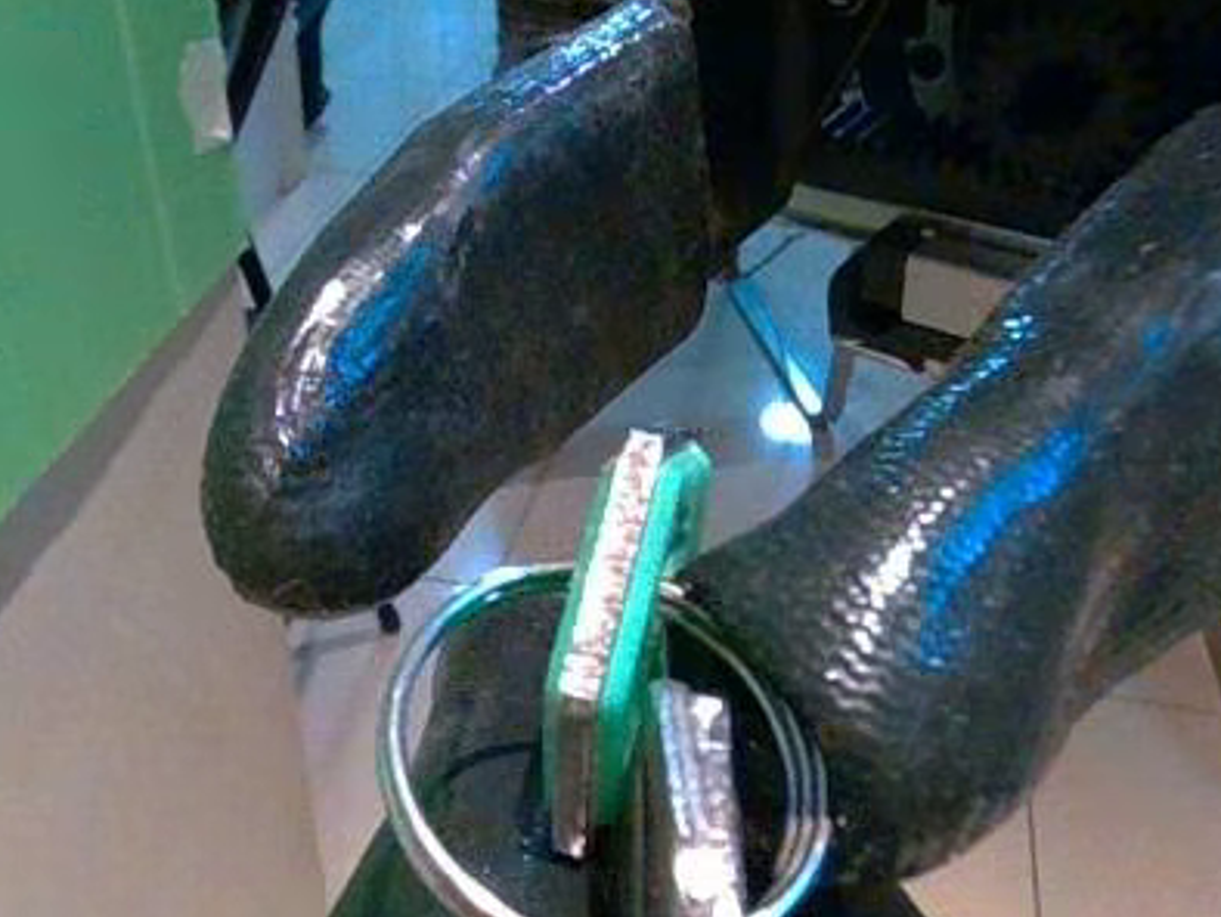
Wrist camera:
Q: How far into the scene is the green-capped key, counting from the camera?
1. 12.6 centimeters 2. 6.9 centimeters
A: 2. 6.9 centimeters
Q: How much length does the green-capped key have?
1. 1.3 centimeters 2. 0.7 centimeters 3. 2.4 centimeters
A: 3. 2.4 centimeters
